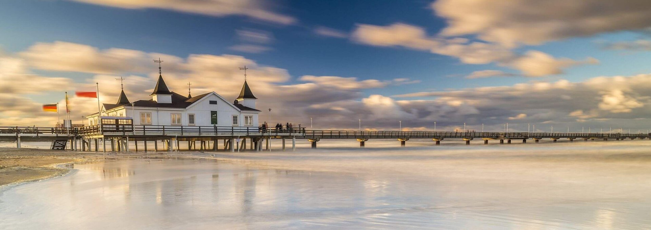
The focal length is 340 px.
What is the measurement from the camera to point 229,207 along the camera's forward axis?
862 cm

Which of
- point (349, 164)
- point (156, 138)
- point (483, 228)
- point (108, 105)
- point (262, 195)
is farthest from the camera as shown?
point (108, 105)

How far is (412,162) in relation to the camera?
2478 centimetres

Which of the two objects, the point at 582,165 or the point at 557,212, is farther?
the point at 582,165

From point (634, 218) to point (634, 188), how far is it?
6.52 m

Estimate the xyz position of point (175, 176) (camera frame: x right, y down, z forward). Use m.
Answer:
(-6.34, 2.62, 14.34)

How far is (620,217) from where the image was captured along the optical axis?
7949 millimetres

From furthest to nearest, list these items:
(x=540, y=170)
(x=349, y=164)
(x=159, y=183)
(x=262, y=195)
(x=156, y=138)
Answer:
(x=156, y=138) > (x=349, y=164) > (x=540, y=170) > (x=159, y=183) > (x=262, y=195)

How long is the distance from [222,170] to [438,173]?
11.1 meters

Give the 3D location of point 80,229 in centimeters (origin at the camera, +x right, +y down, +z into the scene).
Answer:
(-483, 226, 670)

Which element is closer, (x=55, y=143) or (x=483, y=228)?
(x=483, y=228)

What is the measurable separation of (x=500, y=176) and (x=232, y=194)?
12.7 m

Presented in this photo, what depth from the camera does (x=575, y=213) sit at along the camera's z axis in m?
8.39

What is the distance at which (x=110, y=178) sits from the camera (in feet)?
45.3

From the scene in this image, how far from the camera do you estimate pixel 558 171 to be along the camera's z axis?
18.6 metres

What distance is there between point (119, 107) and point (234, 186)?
28.9 m

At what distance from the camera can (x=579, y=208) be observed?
9.04 m

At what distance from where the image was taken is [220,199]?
969cm

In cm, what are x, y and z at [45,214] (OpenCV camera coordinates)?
(-657, 234, 798)

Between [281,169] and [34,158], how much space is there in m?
20.2

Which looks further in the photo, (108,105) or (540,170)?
(108,105)

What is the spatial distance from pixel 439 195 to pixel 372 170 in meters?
7.83

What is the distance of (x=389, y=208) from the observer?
8609 millimetres
